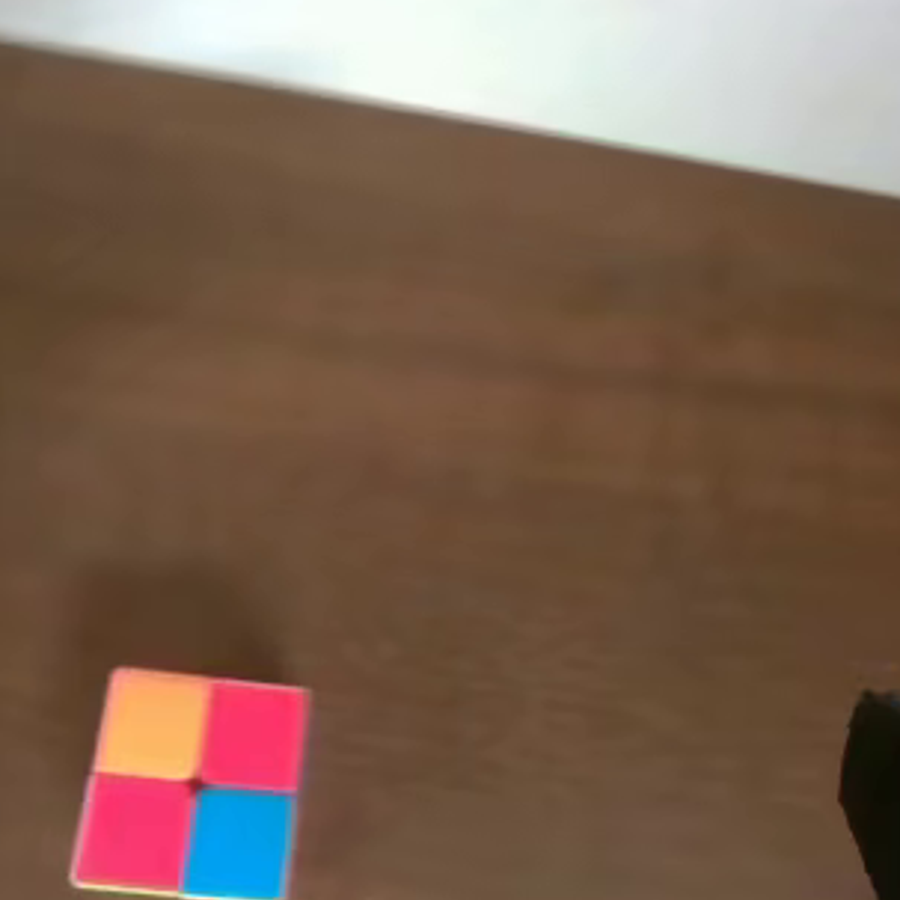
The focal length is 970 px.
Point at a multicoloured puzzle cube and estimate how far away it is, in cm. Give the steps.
Location: (188, 818)
Edge pixels: (92, 775), (295, 800)
Size in pixels = √((295 − 92)² + (800 − 775)²) = 205 px
Physical size ≈ 4.8 cm
Depth = focal length × physical size ÷ size in pixels = 970 × 4.8 ÷ 205 = 22.7 cm
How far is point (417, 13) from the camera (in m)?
0.345
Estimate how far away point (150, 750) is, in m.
0.231
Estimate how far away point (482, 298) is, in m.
0.353
